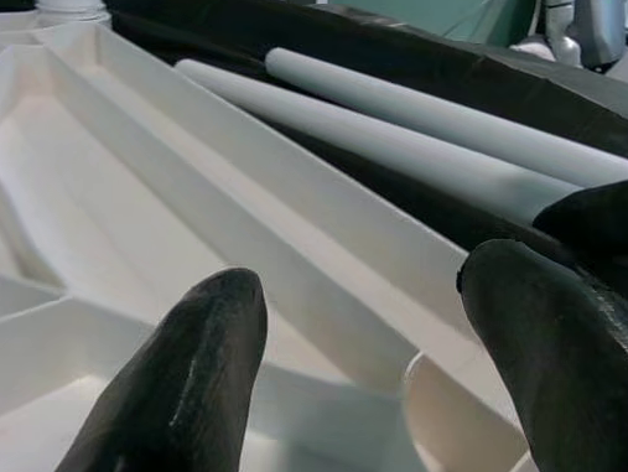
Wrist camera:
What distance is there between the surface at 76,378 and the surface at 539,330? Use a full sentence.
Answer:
Going straight from the surface at 76,378 to the surface at 539,330 covers 4.8 inches.
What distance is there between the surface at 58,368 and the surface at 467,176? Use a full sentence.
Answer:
Going straight from the surface at 58,368 to the surface at 467,176 covers 7.1 inches.
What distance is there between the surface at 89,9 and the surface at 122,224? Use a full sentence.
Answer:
Going straight from the surface at 89,9 to the surface at 122,224 covers 8.9 inches.
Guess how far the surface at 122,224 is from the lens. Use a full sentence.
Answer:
The picture puts the surface at 122,224 at a depth of 7.7 inches.
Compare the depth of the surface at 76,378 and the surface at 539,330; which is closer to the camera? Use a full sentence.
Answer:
Comparing the surface at 76,378 and the surface at 539,330, the smaller distance from the camera belongs to the surface at 539,330.
